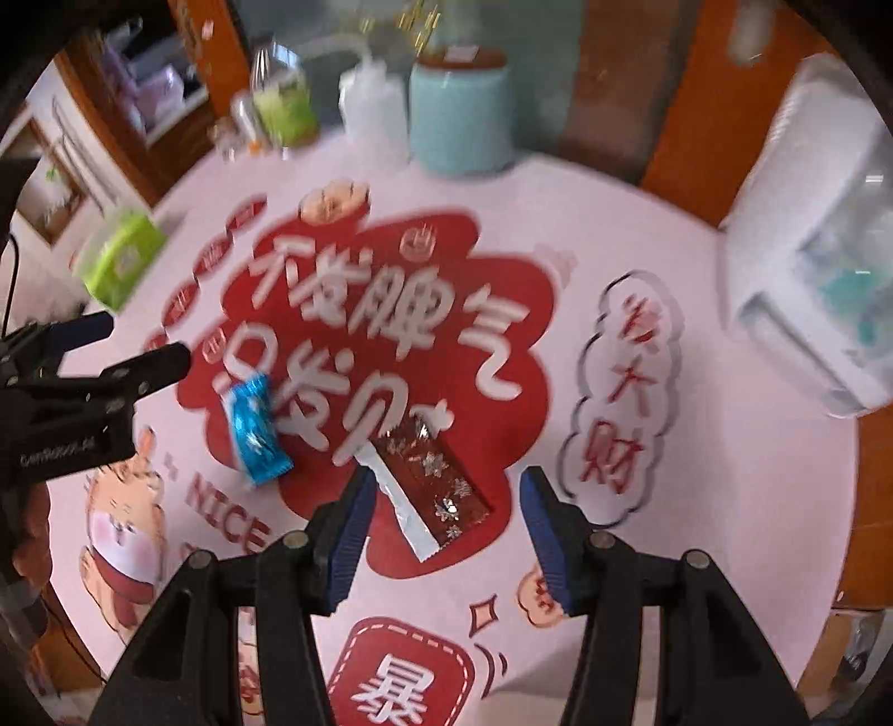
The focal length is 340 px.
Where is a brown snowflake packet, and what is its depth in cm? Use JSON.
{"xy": [423, 464], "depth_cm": 21.0}
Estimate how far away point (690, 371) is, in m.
0.234
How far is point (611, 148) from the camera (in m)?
0.312
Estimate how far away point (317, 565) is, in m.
0.073
